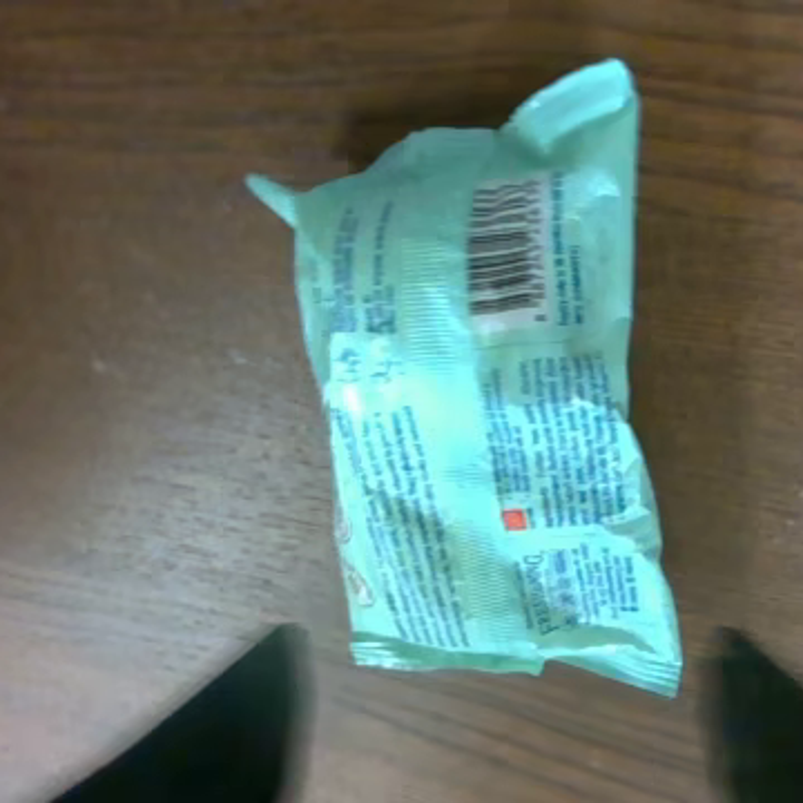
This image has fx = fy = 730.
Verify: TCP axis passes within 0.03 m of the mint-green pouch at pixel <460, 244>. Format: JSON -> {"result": false}
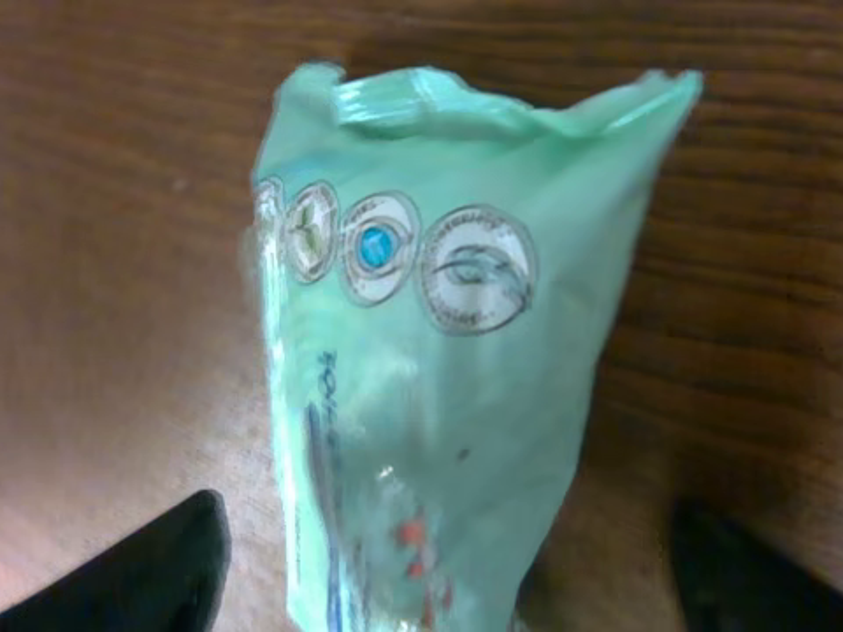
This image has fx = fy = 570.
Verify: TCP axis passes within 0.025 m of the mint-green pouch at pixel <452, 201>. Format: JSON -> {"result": false}
